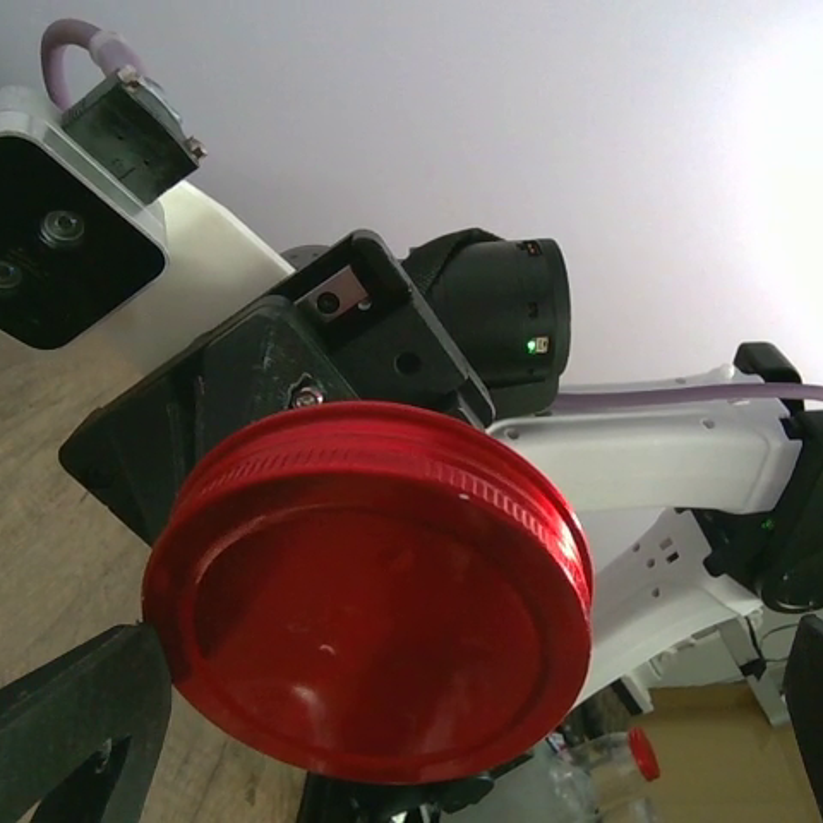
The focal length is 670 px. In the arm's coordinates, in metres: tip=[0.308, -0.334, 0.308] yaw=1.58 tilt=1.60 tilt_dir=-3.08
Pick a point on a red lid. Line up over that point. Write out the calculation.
Red lid: pixel (369, 578)
Where the gripper would land: (477, 662)
Gap right in the image ≈ -0.020 m
Gap up in the image ≈ -0.002 m
Image right, in the arm's axes = (cos(yaw), sin(yaw)) = (cos(1.58), sin(1.58)) = (-0.009, 1.000)
Image up, in the arm's axes = (-sin(yaw), cos(yaw)) = (-1.000, -0.009)
Move = gap right · image right + gap up · image up = -0.020 · (-0.009, 1.000) + (-0.002) · (-1.000, -0.009) = (0.002, -0.020) m
Target = tip + move = (0.308, -0.334) + (0.002, -0.020) = (0.310, -0.354) m
Distance to move = √(0.002² + (-0.020)²) = 0.02010 m
Lined up already (within 0.02 m)? 0.02010 ≥ 0.02, so no
